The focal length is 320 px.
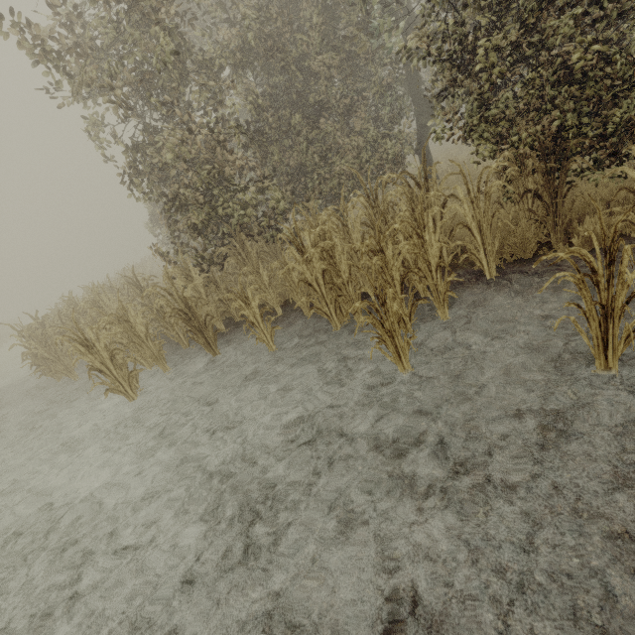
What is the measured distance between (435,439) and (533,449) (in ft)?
2.31

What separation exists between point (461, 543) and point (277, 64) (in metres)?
10.2

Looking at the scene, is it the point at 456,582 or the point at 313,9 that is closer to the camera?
the point at 456,582

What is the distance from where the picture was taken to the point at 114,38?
539 centimetres

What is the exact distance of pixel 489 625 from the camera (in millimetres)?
1666

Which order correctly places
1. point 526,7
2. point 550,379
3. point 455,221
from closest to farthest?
point 550,379, point 526,7, point 455,221

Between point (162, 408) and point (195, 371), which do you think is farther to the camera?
point (195, 371)

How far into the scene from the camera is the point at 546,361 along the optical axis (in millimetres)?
2969

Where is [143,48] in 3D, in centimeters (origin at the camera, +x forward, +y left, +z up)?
(569, 312, 483)

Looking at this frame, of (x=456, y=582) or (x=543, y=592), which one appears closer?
(x=543, y=592)

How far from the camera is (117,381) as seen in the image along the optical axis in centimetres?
574

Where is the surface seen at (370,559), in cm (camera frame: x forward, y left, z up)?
(215, -36, -164)

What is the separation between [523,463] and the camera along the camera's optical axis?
2.28 m

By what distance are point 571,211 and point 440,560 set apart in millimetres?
4618

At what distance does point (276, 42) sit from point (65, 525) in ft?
32.0

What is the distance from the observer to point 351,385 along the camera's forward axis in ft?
12.5

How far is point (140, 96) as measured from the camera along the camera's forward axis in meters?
6.75

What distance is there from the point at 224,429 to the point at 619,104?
6217 millimetres

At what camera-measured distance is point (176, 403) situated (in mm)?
5258

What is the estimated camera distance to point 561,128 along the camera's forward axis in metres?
4.13

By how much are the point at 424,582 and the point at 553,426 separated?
1.48m

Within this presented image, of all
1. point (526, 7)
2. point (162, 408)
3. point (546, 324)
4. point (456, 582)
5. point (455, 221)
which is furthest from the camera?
point (455, 221)

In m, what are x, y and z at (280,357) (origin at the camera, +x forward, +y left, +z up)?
(5.17, 0.61, -0.65)
